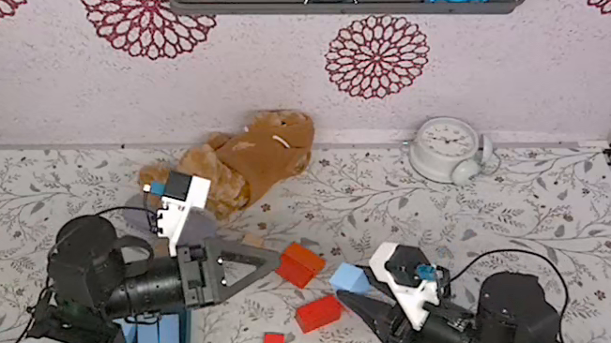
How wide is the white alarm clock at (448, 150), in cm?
14.0
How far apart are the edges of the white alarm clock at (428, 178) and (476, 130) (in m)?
0.12
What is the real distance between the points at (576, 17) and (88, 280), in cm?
87.6
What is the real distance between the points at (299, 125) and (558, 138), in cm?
49.9
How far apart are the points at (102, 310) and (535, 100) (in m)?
0.89
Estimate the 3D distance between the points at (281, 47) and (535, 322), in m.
0.68
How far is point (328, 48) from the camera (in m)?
1.14
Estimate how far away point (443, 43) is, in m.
1.13
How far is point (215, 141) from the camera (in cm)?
120.3
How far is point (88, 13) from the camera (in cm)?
107.8
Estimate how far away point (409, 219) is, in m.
1.15
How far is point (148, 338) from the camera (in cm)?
97.9
